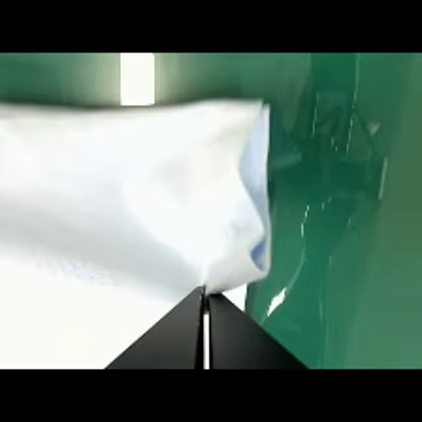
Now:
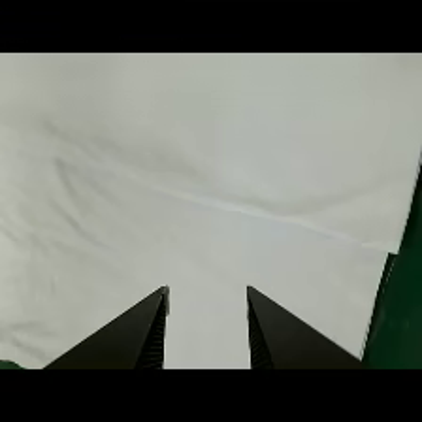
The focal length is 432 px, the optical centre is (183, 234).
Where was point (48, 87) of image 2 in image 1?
out of view
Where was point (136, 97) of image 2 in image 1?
out of view
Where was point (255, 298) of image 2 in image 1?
on the gripper
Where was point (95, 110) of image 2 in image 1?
out of view
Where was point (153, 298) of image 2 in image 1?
on the gripper
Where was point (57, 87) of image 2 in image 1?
out of view
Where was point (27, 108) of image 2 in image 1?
out of view
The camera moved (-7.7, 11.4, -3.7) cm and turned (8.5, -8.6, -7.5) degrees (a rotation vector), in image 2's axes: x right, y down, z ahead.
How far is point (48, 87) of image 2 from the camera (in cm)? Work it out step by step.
Match in image 1: out of view, so can't triangulate
Estimated depth: about 36.4 cm
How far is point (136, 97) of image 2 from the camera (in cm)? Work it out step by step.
Match in image 1: out of view, so can't triangulate
Estimated depth: about 34.4 cm
